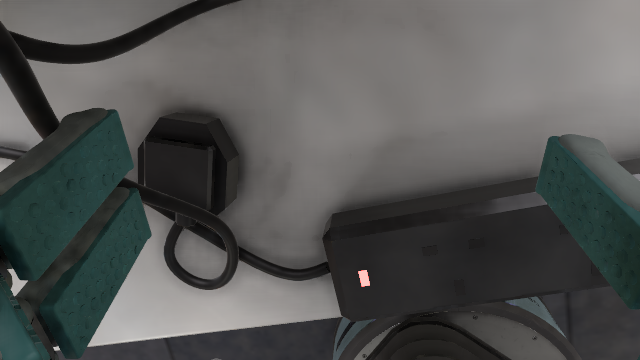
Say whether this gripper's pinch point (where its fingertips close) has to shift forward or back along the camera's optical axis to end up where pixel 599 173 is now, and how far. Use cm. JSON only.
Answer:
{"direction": "back", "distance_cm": 2.6}

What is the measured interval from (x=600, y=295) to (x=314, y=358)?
696 millimetres

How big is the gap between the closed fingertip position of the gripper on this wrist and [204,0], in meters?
0.095

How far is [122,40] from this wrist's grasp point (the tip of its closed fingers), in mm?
78

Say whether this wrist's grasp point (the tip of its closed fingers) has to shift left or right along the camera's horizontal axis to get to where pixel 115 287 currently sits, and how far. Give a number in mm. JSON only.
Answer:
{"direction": "left", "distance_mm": 60}

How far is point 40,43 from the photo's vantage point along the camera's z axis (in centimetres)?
10.8

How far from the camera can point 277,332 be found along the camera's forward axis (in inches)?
44.86

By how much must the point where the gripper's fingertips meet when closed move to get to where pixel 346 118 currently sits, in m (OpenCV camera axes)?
(0.009, -0.029, 0.099)

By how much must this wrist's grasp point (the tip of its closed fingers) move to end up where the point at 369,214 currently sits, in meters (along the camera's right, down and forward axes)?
(0.021, 0.021, 0.096)

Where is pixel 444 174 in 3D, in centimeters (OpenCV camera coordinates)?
(6.5, -0.3, 23.5)

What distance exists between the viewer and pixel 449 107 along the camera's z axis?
225 mm

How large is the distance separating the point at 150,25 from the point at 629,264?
0.155 m

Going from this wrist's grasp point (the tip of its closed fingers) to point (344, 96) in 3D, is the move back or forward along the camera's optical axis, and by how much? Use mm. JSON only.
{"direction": "forward", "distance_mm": 96}

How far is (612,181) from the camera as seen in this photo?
4.08 inches

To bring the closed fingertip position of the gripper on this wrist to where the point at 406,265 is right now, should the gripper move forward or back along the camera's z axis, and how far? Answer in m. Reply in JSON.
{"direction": "forward", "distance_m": 0.087}

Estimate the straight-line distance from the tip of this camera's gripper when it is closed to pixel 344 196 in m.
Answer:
0.112

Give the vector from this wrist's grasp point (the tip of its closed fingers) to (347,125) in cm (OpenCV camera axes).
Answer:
(1.0, -2.5, 10.0)

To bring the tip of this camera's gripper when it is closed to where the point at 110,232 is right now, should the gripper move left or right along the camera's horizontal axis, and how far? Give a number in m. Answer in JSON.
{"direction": "left", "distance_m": 0.061}

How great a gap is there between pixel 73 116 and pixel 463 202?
0.168m

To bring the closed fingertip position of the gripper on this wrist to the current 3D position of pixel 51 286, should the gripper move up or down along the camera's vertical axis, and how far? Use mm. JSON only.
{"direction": "down", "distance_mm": 28}
